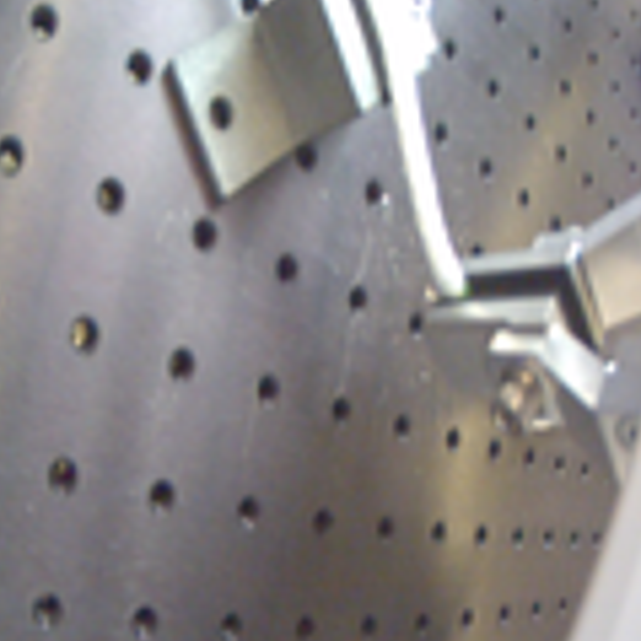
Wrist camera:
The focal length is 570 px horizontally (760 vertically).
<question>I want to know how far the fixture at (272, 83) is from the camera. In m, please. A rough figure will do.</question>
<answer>Roughly 0.15m</answer>
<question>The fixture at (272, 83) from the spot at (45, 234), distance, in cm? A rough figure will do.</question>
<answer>Roughly 7cm</answer>
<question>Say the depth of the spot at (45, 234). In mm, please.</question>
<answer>Roughly 119mm</answer>
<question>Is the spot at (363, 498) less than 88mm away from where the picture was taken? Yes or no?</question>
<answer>No</answer>
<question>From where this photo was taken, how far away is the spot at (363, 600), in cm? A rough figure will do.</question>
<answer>Roughly 18cm</answer>
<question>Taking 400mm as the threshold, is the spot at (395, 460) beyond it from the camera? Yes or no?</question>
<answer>No</answer>
